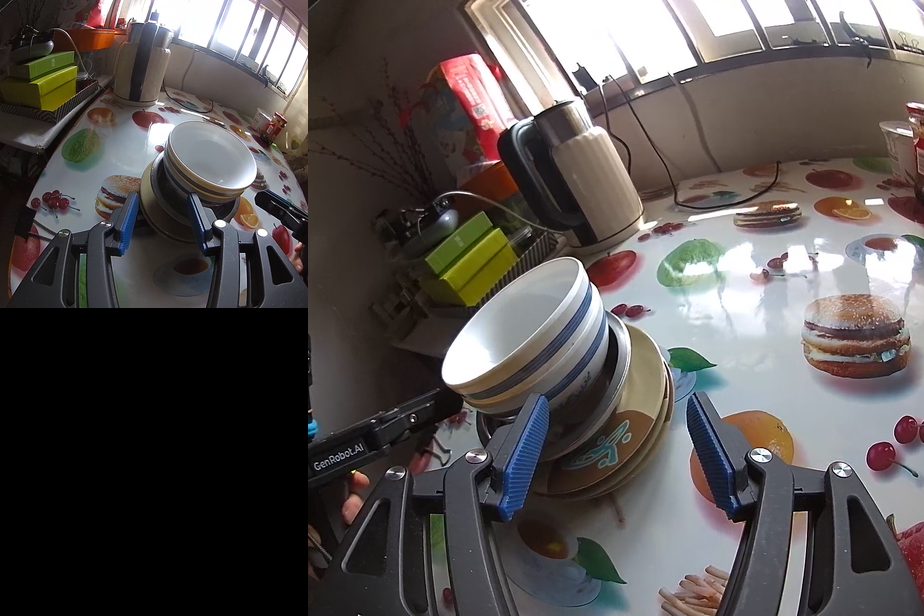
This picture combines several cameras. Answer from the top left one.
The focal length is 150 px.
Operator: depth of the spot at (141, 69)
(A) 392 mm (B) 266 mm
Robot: B
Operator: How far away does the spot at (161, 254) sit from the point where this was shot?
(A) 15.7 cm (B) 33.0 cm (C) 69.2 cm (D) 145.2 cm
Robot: A
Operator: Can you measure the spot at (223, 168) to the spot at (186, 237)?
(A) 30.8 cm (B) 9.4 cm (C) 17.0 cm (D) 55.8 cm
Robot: B
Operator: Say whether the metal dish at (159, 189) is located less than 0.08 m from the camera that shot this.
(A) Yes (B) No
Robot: B
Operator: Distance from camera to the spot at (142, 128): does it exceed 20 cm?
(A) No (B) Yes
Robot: B
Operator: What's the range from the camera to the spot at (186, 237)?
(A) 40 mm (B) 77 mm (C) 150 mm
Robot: C
